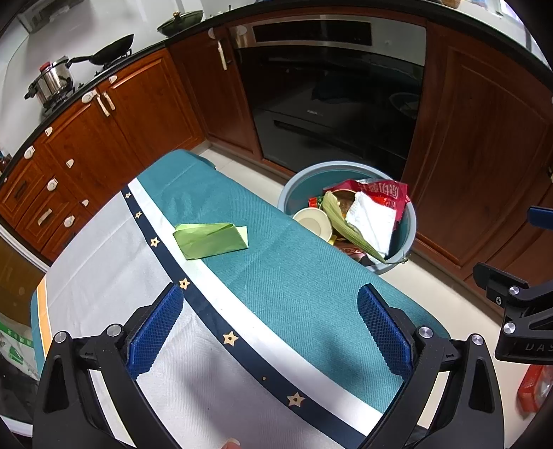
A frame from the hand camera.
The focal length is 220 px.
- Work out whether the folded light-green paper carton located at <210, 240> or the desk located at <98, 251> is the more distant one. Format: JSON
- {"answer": "desk"}
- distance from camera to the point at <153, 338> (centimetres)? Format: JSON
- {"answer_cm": 7.3}
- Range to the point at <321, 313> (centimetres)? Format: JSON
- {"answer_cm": 20.1}
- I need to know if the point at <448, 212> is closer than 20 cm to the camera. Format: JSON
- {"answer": false}
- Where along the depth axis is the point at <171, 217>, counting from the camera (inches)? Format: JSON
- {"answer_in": 12.2}
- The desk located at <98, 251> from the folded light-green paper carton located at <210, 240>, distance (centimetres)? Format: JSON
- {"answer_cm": 26.1}
